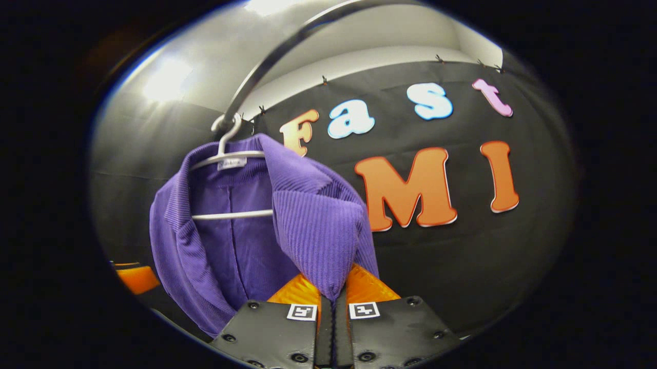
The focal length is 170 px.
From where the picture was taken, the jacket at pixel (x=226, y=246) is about 21.2 centimetres away.
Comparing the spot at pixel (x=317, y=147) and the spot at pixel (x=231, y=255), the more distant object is the spot at pixel (x=317, y=147).
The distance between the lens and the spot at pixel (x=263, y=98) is 208.2 centimetres.
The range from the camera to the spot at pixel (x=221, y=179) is 23.3 centimetres.
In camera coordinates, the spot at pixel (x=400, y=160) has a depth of 59.9 centimetres.
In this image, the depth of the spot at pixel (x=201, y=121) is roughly 82.8 centimetres.
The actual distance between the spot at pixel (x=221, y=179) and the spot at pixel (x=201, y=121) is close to 110.0 centimetres.
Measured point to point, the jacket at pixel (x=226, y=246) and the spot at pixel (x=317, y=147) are 70.3 centimetres apart.
